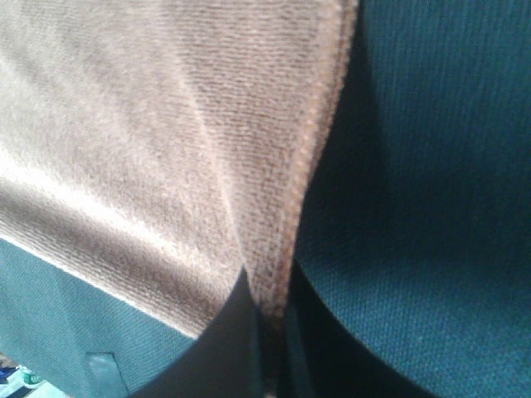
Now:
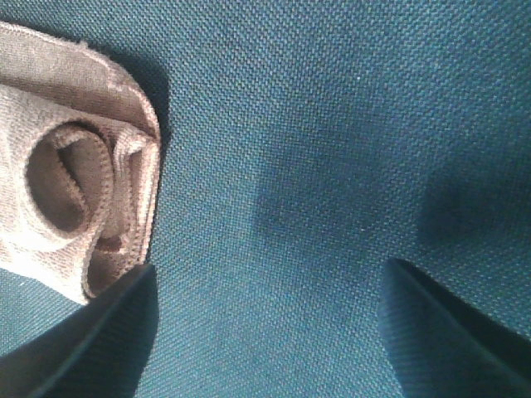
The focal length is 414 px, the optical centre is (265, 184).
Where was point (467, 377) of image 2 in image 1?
on the gripper
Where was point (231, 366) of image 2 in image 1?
out of view
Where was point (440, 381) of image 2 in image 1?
on the gripper
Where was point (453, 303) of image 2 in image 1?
on the gripper
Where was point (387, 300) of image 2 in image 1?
on the gripper
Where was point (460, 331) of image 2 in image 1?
on the gripper
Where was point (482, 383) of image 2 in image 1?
on the gripper
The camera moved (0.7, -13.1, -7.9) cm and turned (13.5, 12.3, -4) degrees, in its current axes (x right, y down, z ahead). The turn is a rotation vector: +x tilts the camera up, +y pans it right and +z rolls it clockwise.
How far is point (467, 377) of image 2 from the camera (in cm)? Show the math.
Match in image 1: it moves with the camera, so can't triangulate
Depth by eye ≈ 7.5 cm
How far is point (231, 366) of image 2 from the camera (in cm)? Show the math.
Match in image 1: out of view, so can't triangulate
Depth by eye ≈ 16.7 cm
